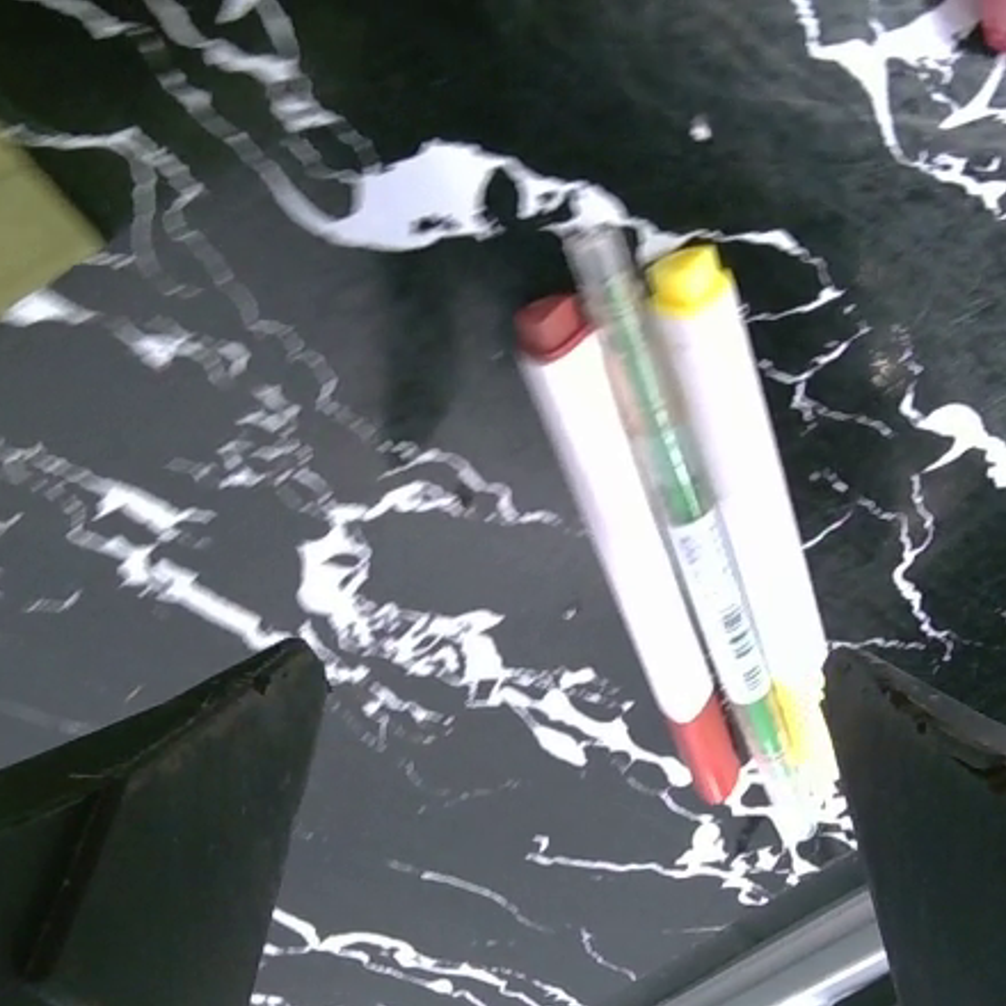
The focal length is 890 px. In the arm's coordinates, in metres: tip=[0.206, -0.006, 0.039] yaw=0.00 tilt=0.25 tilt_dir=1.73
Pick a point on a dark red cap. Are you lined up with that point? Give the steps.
Dark red cap: pixel (552, 323)
Spot straight below the gripper: (586, 544)
Offset right in the image ≈ -0.006 m
Offset up in the image ≈ 0.050 m
Image right, in the arm's axes = (cos(yaw), sin(yaw)) = (cos(0.00), sin(0.00)) = (1.000, 0.000)
Image up, in the arm's axes = (-sin(yaw), cos(yaw)) = (0.000, 1.000)
Move = offset right · image right + offset up · image up = -0.006 · (1.000, 0.000) + 0.050 · (0.000, 1.000) = (-0.006, 0.050) m
New position = tip + move = (0.206, -0.006) + (-0.006, 0.050) = (0.200, 0.044) m
Length of the move = √((-0.006)² + 0.050²) = 0.050 m
Lined up (within 0.02 m)? 0.050 ≥ 0.02, so no
